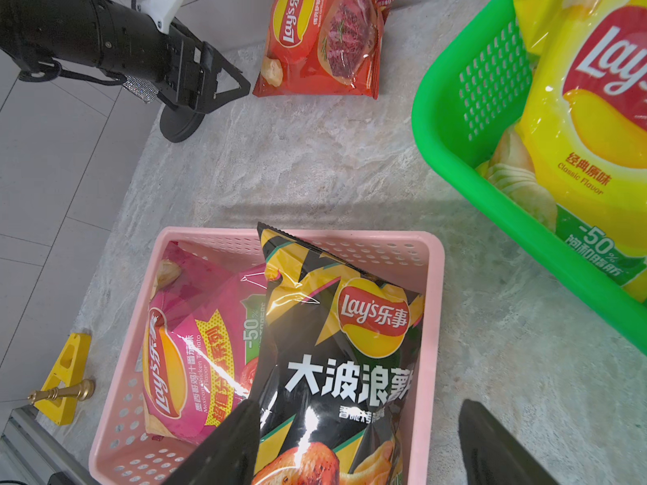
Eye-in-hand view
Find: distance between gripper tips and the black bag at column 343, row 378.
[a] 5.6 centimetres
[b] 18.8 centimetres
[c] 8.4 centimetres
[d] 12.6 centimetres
[c]

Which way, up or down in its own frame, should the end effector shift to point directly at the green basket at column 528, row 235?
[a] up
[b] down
[a]

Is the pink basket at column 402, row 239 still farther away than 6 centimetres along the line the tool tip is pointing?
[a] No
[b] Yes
[b]

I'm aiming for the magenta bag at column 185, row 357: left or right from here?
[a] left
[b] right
[a]

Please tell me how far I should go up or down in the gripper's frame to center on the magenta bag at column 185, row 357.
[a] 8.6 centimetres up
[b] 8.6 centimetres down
[b]

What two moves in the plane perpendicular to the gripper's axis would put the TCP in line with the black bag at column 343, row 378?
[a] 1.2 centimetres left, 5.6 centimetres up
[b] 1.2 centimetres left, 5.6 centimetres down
[b]

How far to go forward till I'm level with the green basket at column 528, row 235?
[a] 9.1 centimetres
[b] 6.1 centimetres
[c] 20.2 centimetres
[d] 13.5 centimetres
[a]

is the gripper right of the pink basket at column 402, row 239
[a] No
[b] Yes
[a]

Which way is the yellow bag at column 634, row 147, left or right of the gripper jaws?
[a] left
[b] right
[b]

